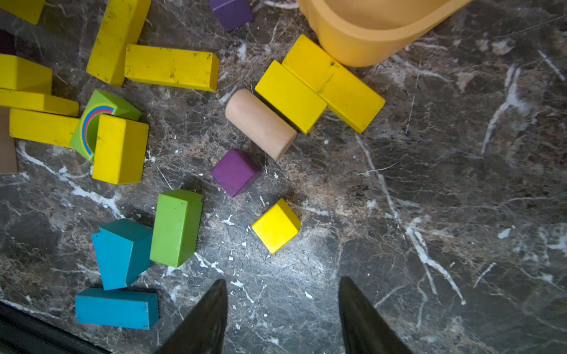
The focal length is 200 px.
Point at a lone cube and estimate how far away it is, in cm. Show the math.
Location: (275, 224)
Endpoints: (266, 212), (289, 241)
Size in pixels = sqrt((289 - 266)**2 + (241 - 212)**2) = 37 px
Physical size ~ 3.0 cm
Distance = focal length * physical size / size in pixels = 200 * 3.0 / 37 = 16.2 cm
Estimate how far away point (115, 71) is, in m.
0.20
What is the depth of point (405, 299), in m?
0.19
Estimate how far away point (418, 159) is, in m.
0.18
